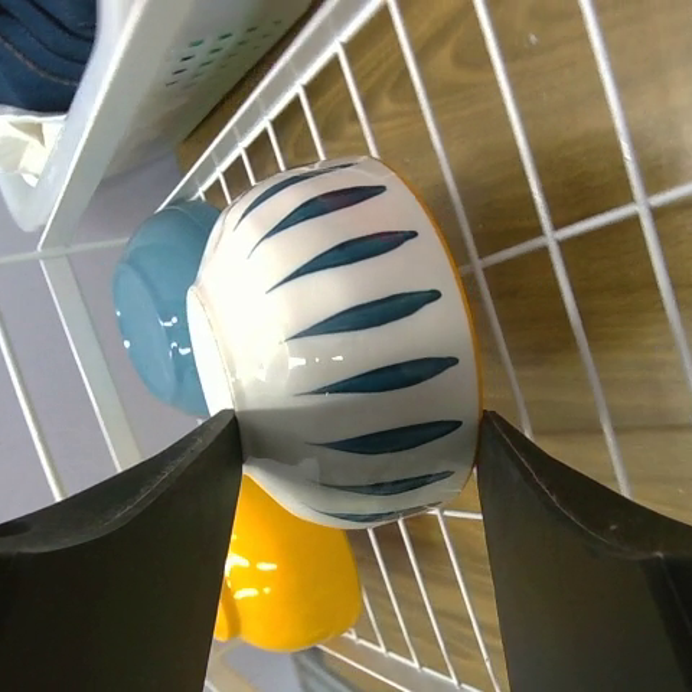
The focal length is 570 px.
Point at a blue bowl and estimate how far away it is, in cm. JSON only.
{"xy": [149, 309], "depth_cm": 25.6}
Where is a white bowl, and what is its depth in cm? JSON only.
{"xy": [338, 332], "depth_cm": 12.5}
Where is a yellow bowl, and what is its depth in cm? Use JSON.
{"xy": [289, 584], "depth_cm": 26.3}
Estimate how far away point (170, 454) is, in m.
0.11
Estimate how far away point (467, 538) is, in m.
0.28
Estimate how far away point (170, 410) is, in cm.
43.5
